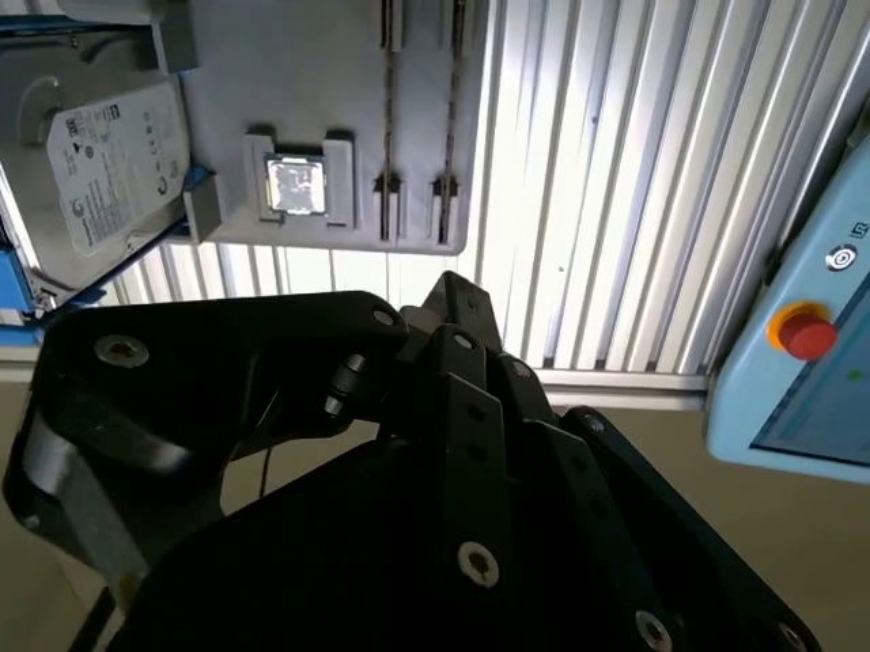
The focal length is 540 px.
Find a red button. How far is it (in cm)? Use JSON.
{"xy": [808, 336], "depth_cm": 32.8}
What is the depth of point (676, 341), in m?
0.399
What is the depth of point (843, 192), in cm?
30.3
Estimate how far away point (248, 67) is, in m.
0.299
